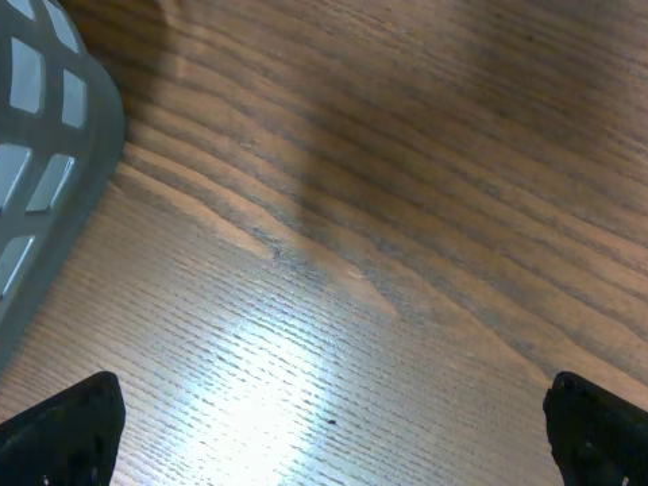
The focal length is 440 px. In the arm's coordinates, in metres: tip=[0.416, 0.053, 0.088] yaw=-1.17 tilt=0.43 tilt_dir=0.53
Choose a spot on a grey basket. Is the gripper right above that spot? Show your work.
Grey basket: at (10, 122)
Spot straight below the gripper: (342, 313)
Error right in the image ≈ -0.090 m
Error up in the image ≈ 0.066 m
Image right, in the arm's axes = (cos(yaw), sin(yaw)) = (cos(-1.17), sin(-1.17)) = (0.390, -0.921)
Image up, in the arm's axes = (-sin(yaw), cos(yaw)) = (0.921, 0.390)
Move = error right * image right + error up * image up = -0.090 * (0.390, -0.921) + 0.066 * (0.921, 0.390) = (0.026, 0.109) m
Target = tip + move = (0.416, 0.053) + (0.026, 0.109) = (0.442, 0.162) m
Length of the move = sqrt(0.026^2 + 0.109^2) = 0.112 m
Lined up (within 0.02 m)? 0.112 >= 0.02, so no
